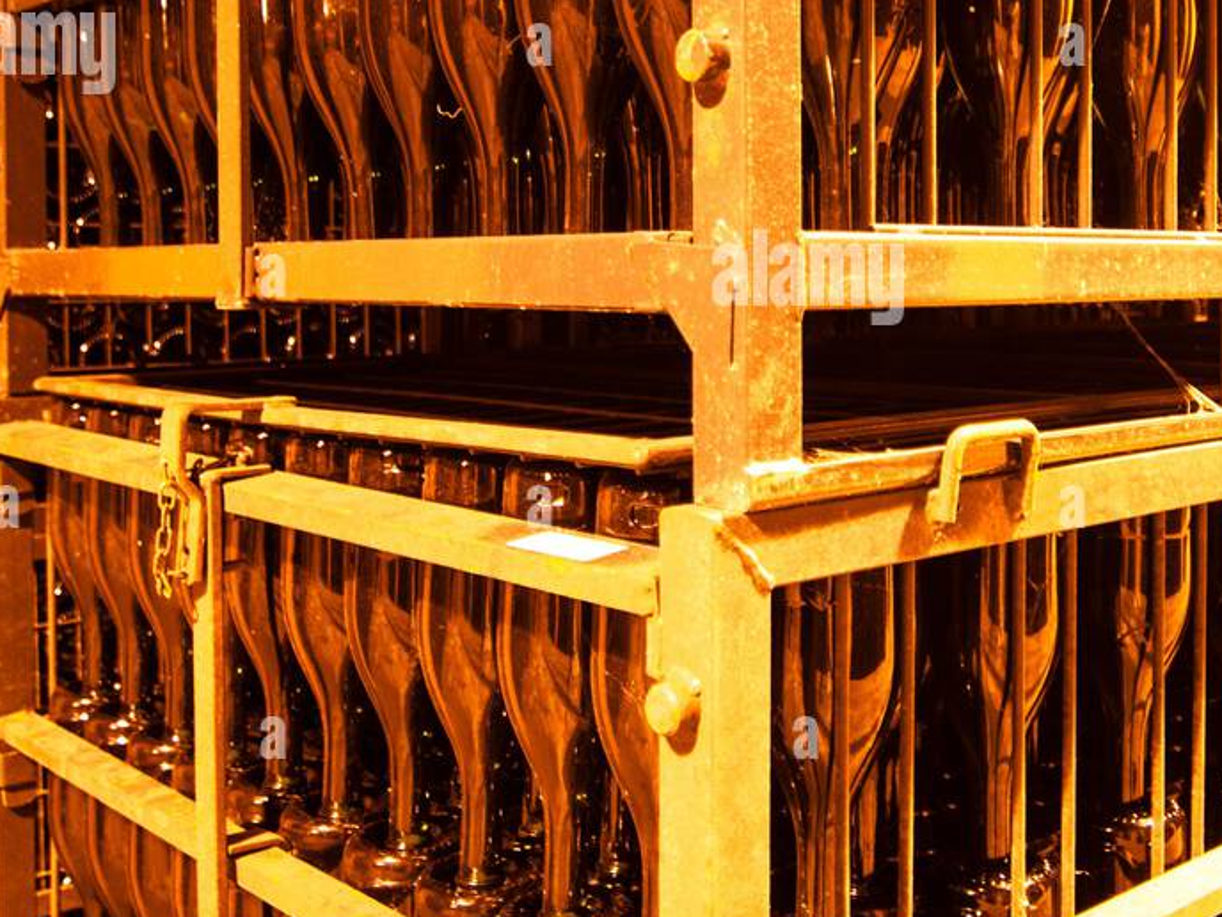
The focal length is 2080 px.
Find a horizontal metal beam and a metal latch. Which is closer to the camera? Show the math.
Horizontal metal beam: at (1110, 489), depth ≈ 178.3 cm
Metal latch: at (192, 494), depth ≈ 199.7 cm
Depths: 178.3 < 199.7
Closer: horizontal metal beam
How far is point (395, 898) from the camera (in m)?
1.875
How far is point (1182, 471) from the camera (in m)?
1.859
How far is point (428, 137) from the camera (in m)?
1.939
